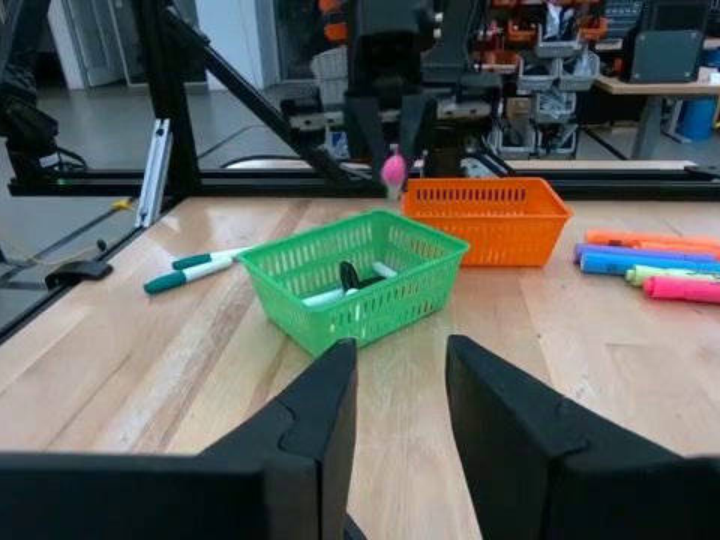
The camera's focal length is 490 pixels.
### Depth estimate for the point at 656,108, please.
90.1 inches

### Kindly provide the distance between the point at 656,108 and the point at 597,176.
80.9 inches

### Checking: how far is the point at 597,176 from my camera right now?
25.5 inches

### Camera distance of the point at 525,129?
83.9 inches

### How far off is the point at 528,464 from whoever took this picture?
2.6 inches

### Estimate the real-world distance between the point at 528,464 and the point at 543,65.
88.9 inches

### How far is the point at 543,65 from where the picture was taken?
79.4 inches

